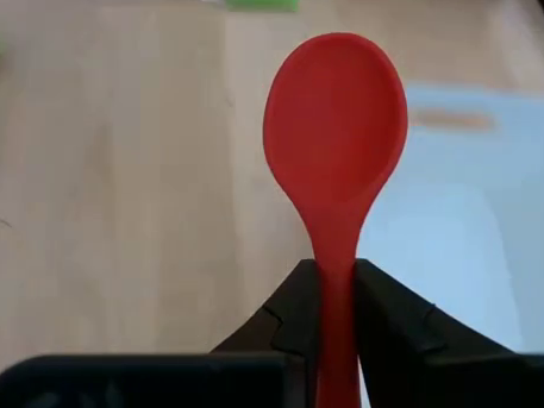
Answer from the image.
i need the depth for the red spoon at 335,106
Close to 11.5 cm.
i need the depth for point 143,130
Close to 25.8 cm.
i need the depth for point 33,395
Close to 3.7 cm.
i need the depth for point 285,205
Close to 24.4 cm.
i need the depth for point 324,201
Close to 10.4 cm.
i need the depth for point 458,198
Close to 25.2 cm.
